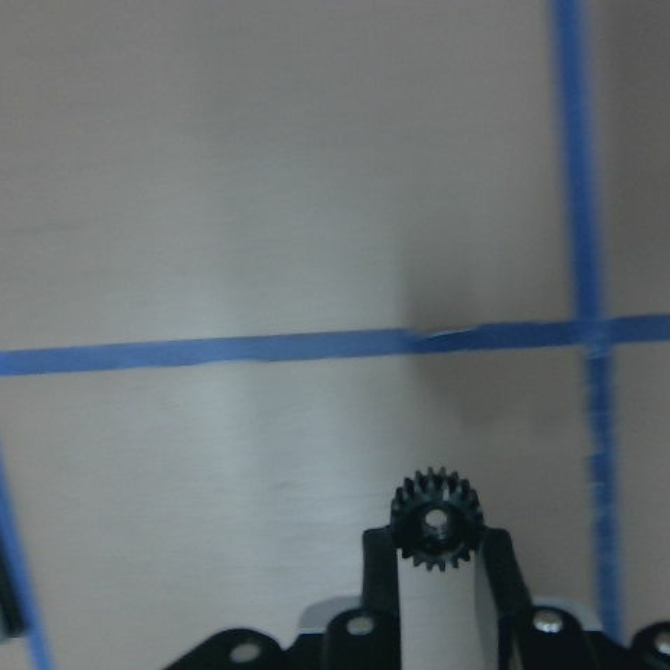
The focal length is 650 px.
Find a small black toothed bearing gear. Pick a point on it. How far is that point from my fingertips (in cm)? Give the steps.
Where the fingertips would meet: at (435, 569), depth ≈ 16.0 cm
Small black toothed bearing gear: at (434, 508), depth ≈ 15.5 cm
Ahead = object depth - fingertip depth = 15.5 - 16.0 = -0.5 cm
Right of the fingertips ≈ 0.0 cm
Down from the fingertips ≈ -1.6 cm
Total distance = √(ahead² + right² + down²) = √((-0.5)² + 0.0² + (-1.6)²) = 1.7 cm
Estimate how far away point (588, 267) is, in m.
0.225
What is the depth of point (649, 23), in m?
0.207
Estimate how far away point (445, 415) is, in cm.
24.2
